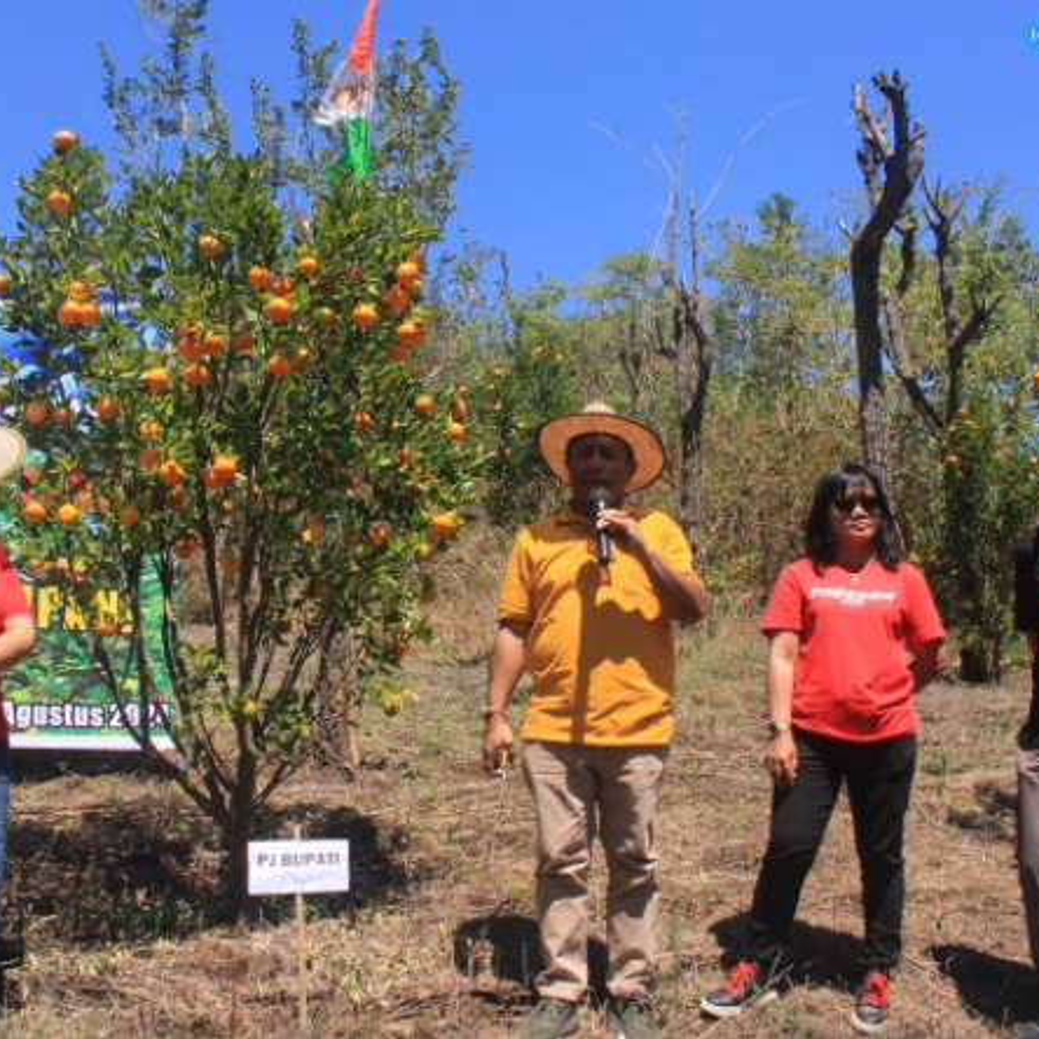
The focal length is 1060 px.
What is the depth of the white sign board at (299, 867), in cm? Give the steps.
Endpoints: (247, 868), (349, 866)
Real span ≈ 29.4 cm
Span in the image = √((349 - 247)² + (868 - 866)²) = 102 px
Distance = focal length × real span / span in the image = 1060 × 29.4 / 102 = 305.5 cm
